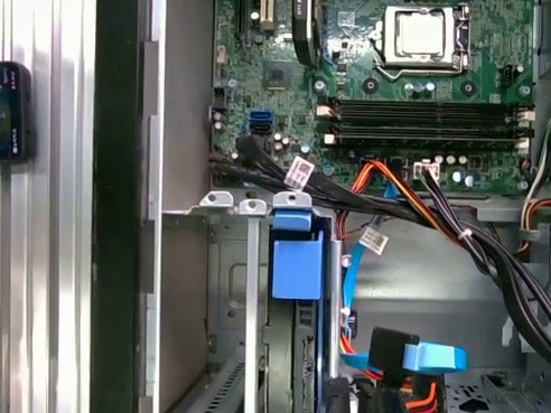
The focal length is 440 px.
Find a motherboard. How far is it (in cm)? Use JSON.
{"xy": [357, 56], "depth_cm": 34.0}
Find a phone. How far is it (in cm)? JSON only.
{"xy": [5, 81], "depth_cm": 34.4}
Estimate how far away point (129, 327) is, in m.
0.18
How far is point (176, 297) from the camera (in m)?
0.28
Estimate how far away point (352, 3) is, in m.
0.34
